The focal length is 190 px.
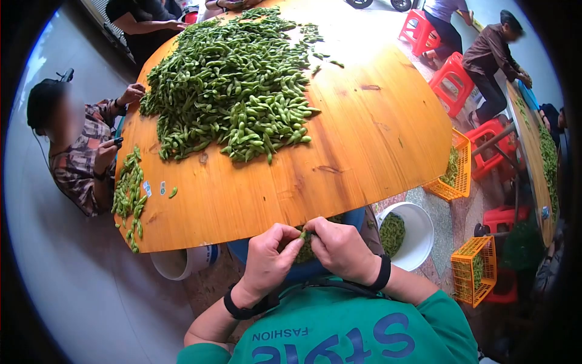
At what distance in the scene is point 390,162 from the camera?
0.338 m

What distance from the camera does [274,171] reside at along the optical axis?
0.366m

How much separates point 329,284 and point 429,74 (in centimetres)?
223.8

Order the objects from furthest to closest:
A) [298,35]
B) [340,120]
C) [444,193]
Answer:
1. [444,193]
2. [298,35]
3. [340,120]

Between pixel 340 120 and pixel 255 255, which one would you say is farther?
pixel 340 120

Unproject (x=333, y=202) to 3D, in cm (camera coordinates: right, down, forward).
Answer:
(8.1, 4.7, 33.2)

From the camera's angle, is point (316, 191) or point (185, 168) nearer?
point (316, 191)

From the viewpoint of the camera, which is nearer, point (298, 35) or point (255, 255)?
point (255, 255)

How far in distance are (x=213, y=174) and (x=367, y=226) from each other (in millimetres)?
464

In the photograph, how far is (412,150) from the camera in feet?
1.105

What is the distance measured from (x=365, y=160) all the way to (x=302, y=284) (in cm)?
30.1

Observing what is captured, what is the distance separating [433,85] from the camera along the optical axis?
1.144m

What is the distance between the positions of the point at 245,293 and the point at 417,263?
2.746 feet

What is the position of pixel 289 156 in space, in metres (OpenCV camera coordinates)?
(0.001, -0.041, 0.371)

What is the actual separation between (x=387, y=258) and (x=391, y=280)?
41 mm

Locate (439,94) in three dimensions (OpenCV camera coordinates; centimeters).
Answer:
(134.2, -73.3, 112.7)

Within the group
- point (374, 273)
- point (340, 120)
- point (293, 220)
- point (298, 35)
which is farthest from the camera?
point (298, 35)

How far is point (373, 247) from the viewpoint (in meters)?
0.506

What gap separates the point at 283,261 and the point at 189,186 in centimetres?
27.6

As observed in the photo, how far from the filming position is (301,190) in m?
0.348

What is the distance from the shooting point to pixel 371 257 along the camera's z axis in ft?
0.818

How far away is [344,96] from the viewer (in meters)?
0.394

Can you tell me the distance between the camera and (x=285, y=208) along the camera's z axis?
34.3 centimetres
